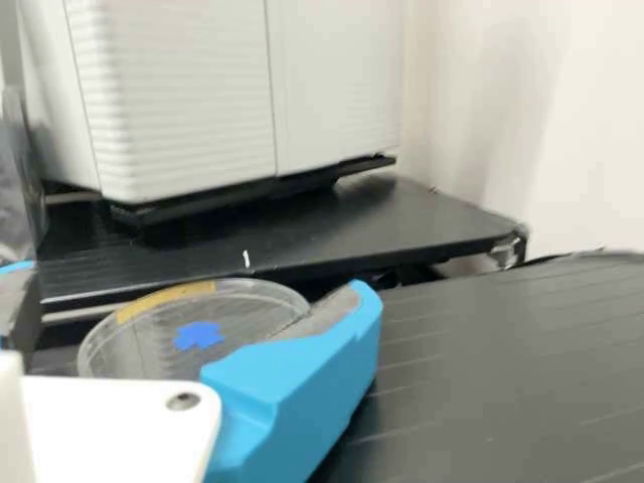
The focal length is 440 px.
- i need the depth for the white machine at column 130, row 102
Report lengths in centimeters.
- 27.6cm
